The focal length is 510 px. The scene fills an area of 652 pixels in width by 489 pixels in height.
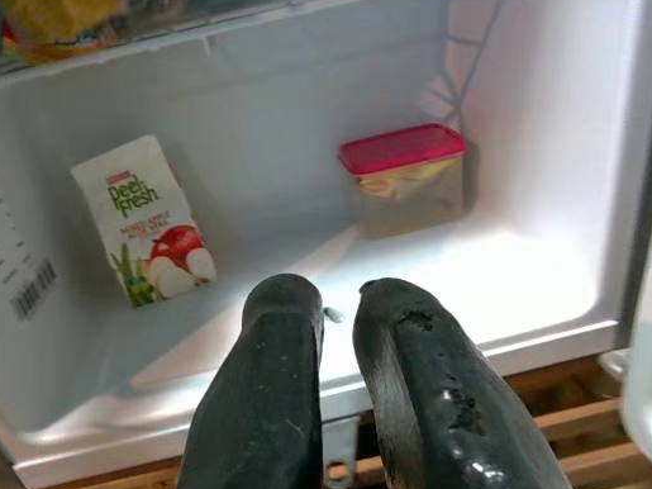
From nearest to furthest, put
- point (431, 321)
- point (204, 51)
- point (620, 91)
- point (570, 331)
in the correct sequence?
point (431, 321)
point (620, 91)
point (570, 331)
point (204, 51)

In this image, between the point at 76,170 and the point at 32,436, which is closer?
the point at 32,436

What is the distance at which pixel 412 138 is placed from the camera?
1.481 feet

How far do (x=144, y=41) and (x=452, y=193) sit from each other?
0.266 m

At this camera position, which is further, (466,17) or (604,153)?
(466,17)

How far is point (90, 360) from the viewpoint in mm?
360

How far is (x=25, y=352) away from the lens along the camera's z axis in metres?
0.322

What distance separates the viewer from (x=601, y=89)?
27.5cm

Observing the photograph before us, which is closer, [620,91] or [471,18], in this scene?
[620,91]

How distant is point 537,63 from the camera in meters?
0.321

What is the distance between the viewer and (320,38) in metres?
0.423

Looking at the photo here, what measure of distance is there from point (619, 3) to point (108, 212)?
1.157 ft

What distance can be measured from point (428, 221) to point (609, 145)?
0.171m

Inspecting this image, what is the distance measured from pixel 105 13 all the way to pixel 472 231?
1.004 feet

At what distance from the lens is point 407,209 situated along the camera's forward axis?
43.5 centimetres

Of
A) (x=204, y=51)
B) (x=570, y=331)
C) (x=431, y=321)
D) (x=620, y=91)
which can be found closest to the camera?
(x=431, y=321)

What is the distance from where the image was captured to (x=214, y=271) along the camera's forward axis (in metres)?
0.422

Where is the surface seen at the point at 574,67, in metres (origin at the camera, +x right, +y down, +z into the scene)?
(0.137, -0.098, 0.290)

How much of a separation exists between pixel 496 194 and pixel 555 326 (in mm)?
123

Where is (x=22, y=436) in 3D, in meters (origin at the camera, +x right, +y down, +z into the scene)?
(-0.189, 0.119, 0.306)

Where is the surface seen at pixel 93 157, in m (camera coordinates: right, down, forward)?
(-0.193, -0.072, 0.412)

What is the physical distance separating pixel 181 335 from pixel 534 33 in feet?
1.008

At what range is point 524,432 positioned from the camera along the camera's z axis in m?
0.062
